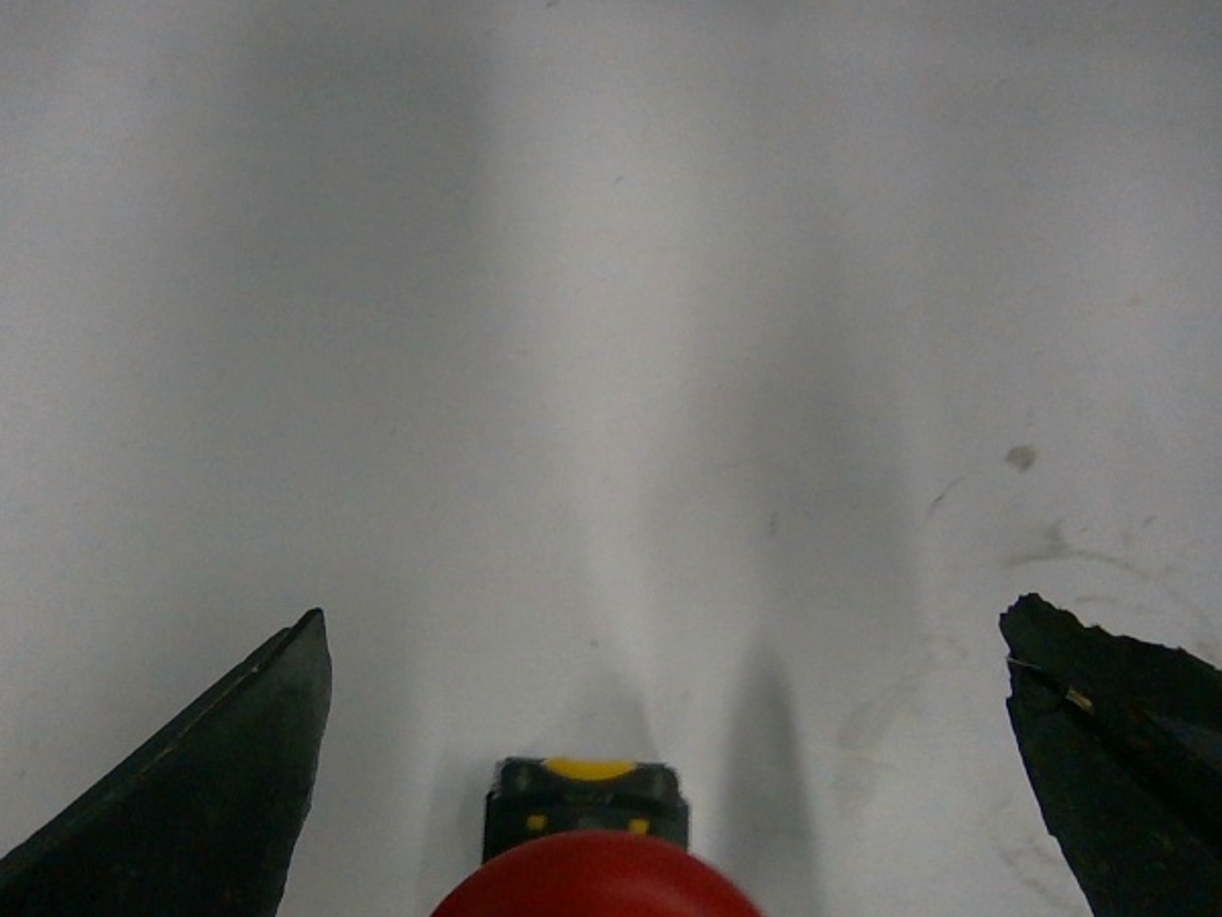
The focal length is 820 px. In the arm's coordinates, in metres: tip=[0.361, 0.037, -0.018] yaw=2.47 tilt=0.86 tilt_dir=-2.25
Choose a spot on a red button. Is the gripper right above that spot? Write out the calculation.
Red button: pixel (591, 891)
Where the gripper would land: (640, 685)
Offset right in the picture ≈ -0.009 m
Offset up in the picture ≈ -0.024 m
Picture right, in the arm's axes = (cos(yaw), sin(yaw)) = (cos(2.47), sin(2.47)) = (-0.783, 0.622)
Picture up, in the arm's axes = (-sin(yaw), cos(yaw)) = (-0.622, -0.783)
Move = offset right × picture right + offset up × picture up = -0.009 × (-0.783, 0.622) + (-0.024) × (-0.622, -0.783) = (0.022, 0.013) m
New position = tip + move = (0.361, 0.037) + (0.022, 0.013) = (0.383, 0.050) m
Length of the move = √(0.022² + 0.013²) = 0.026 m
Lined up (within 0.02 m)? 0.026 ≥ 0.02, so no
